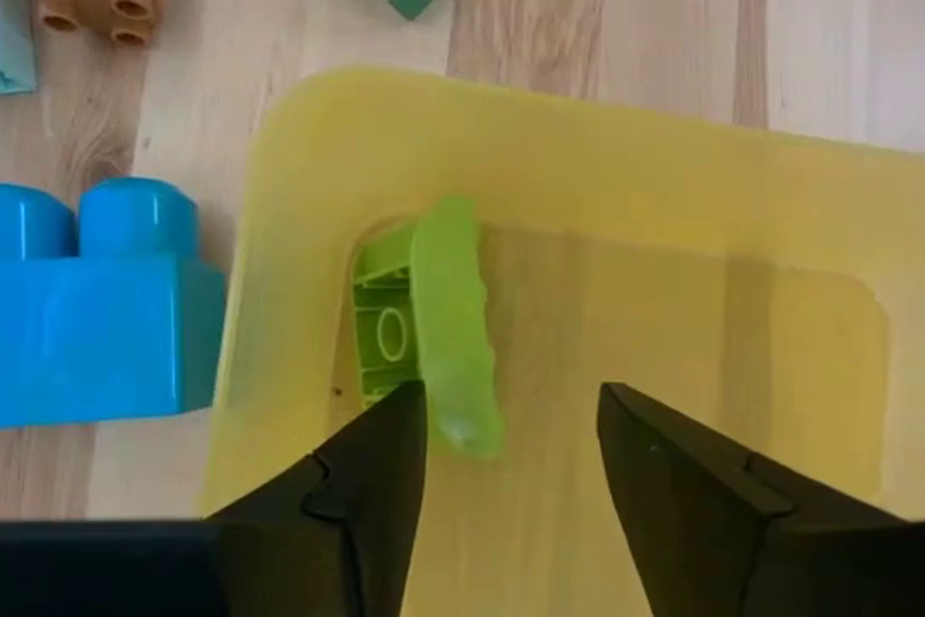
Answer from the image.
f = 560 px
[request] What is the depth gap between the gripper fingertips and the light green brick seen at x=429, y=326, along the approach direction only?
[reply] 0.3 in
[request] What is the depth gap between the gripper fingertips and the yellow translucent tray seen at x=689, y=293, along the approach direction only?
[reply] 2.9 in
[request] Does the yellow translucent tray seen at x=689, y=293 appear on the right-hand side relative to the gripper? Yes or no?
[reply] yes
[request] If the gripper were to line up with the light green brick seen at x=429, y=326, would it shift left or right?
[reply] left
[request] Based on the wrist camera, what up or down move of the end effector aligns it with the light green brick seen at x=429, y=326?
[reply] 0.6 in up
